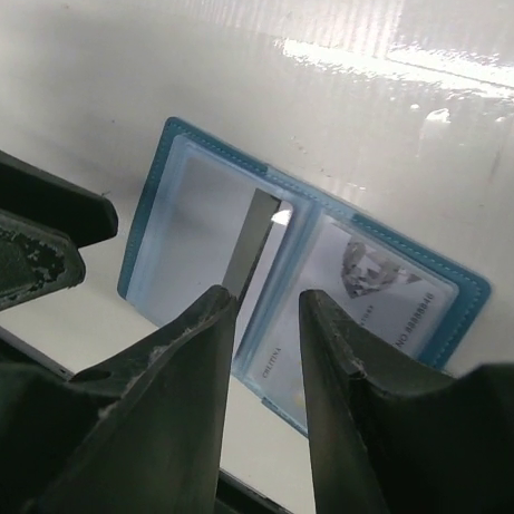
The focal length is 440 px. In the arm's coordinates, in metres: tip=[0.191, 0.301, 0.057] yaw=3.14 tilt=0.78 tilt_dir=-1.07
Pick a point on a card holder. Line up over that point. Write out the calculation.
Card holder: at (223, 219)
Spot straight below the gripper: (314, 272)
Gap right in the picture: about -0.045 m
Gap up in the picture: about 0.021 m
Picture right, in the arm's axes = (cos(yaw), sin(yaw)) = (cos(3.14), sin(3.14)) = (-1.000, 0.002)
Picture up, in the arm's axes = (-sin(yaw), cos(yaw)) = (-0.002, -1.000)
Move = gap right * picture right + gap up * picture up = -0.045 * (-1.000, 0.002) + 0.021 * (-0.002, -1.000) = (0.045, -0.021) m
Target = tip + move = (0.191, 0.301) + (0.045, -0.021) = (0.236, 0.280) m
Distance to move = sqrt(0.045^2 + (-0.021)^2) = 0.050 m
Lined up before moving (within 0.02 m)? 0.050 >= 0.02, so no
